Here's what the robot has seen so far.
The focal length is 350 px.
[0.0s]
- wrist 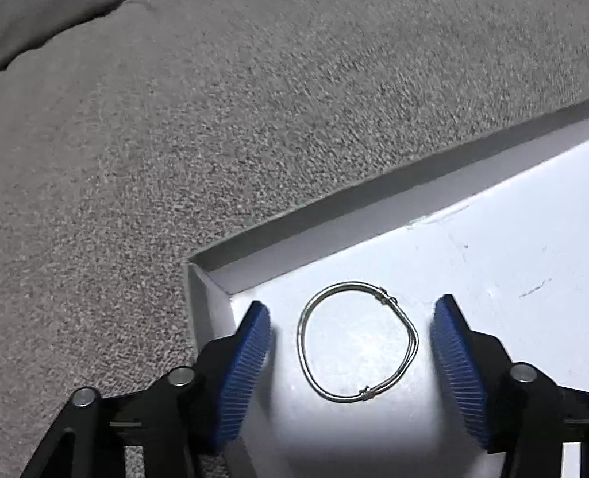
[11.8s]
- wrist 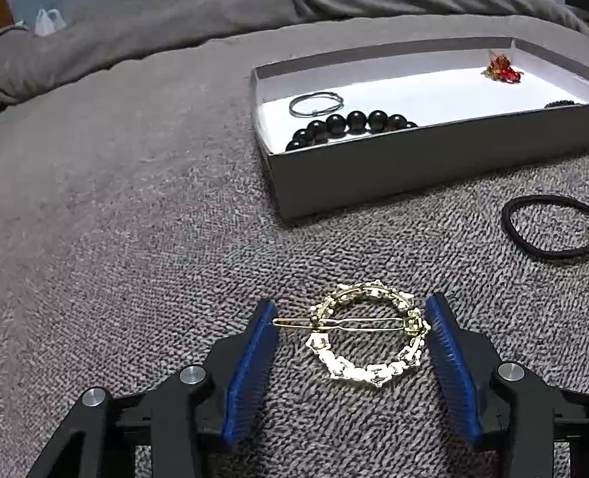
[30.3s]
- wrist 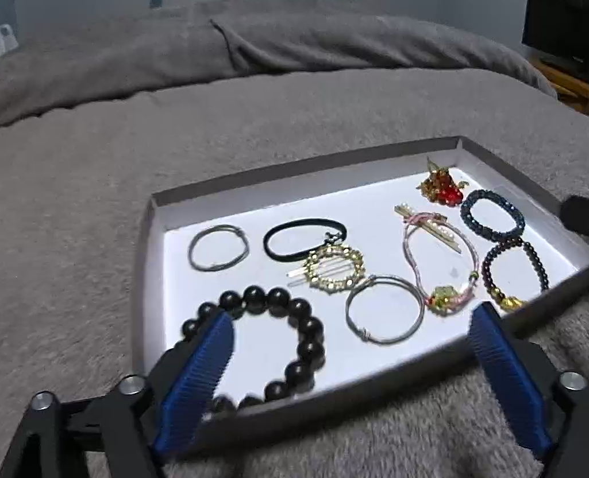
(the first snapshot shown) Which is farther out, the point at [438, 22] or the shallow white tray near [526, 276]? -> The point at [438, 22], it's more distant.
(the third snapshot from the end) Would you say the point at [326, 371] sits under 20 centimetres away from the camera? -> yep
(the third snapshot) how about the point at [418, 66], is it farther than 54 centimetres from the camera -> yep
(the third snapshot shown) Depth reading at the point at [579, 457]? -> It's 3.8 centimetres away.
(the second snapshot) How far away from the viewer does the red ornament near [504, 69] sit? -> The camera is 27.4 centimetres from the red ornament near [504, 69].
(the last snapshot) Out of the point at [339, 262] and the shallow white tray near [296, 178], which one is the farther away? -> I think the shallow white tray near [296, 178].
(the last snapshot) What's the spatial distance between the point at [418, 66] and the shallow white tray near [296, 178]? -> 57.2 centimetres
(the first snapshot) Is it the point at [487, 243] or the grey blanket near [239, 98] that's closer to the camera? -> the point at [487, 243]
